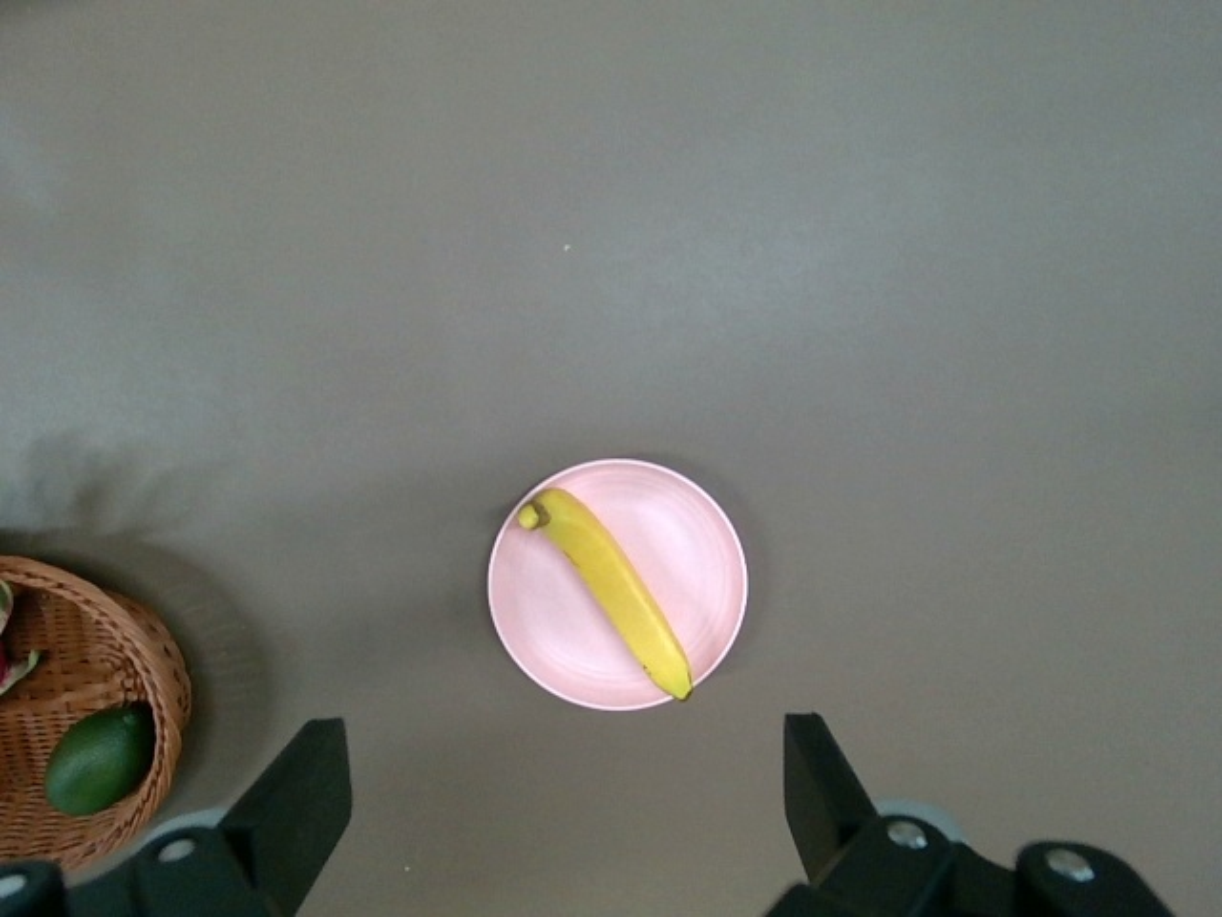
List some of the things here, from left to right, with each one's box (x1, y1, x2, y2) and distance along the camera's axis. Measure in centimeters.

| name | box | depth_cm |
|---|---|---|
| brown wicker basket | [0, 556, 191, 869] | 57.2 |
| green avocado | [44, 703, 155, 816] | 52.9 |
| pink plate | [489, 458, 747, 711] | 56.9 |
| yellow banana | [517, 489, 693, 701] | 54.3 |

